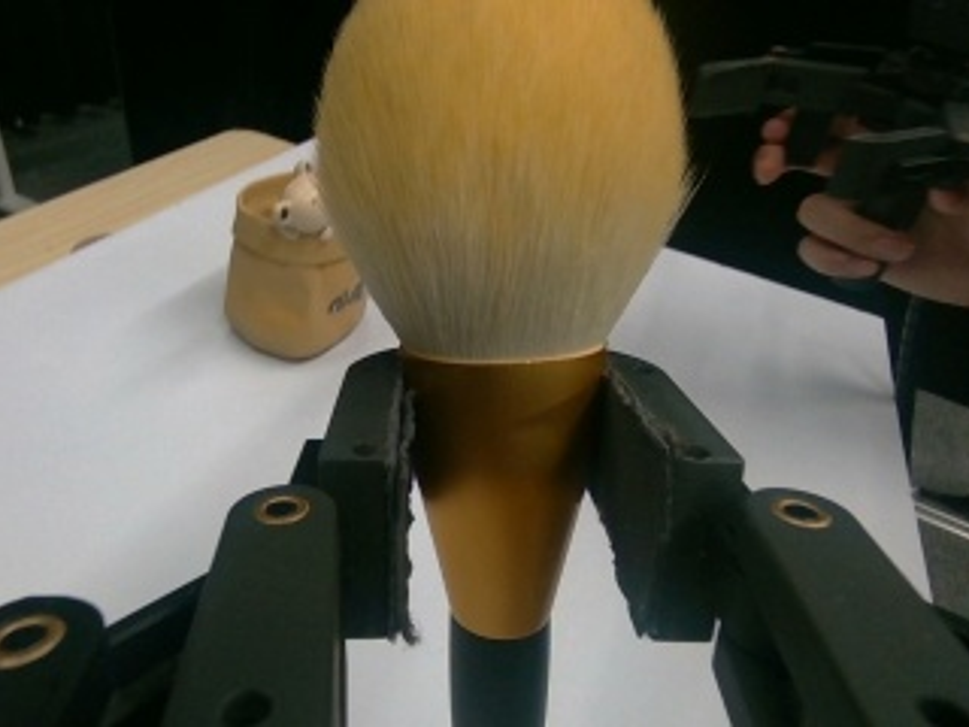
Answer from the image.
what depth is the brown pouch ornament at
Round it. Approx. 34 cm
